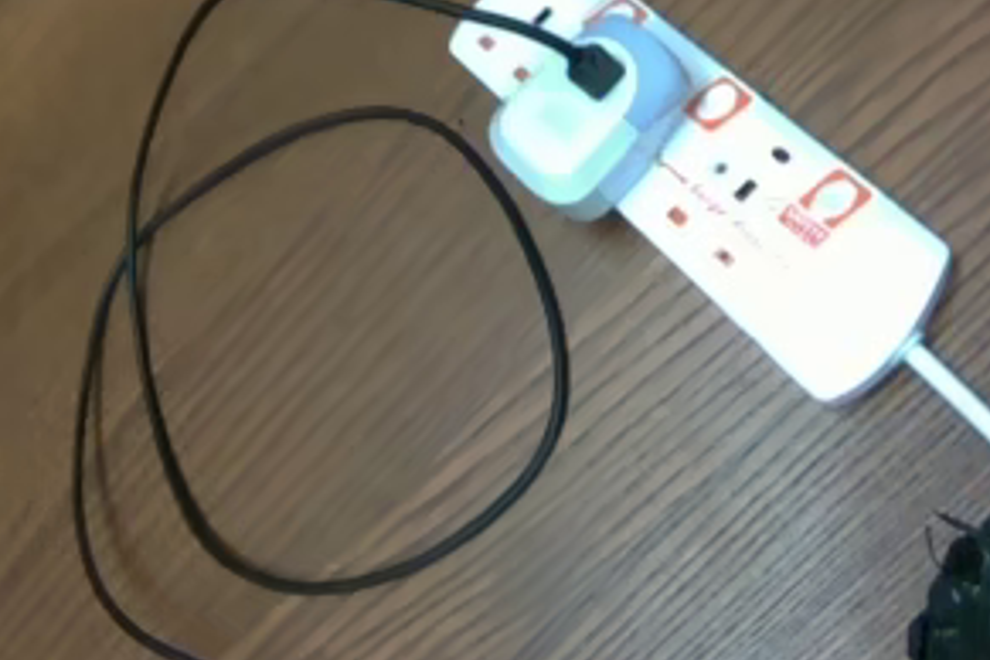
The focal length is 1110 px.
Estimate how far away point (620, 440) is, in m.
0.404
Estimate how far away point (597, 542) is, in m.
0.397
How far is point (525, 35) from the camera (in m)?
0.404
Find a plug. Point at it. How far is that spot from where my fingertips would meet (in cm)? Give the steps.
Where the fingertips would meet: pixel (395, 587), depth ≈ 9.5 cm
Plug: pixel (586, 120), depth ≈ 38.2 cm
Forward = object depth - fingertip depth = 38.2 - 9.5 = 28.7 cm
Right of the fingertips ≈ 6.5 cm
Down from the fingertips ≈ -5.6 cm
Straight-line distance = √(forward² + right² + down²) = √(28.7² + 6.5² + (-5.6)²) = 30.0 cm
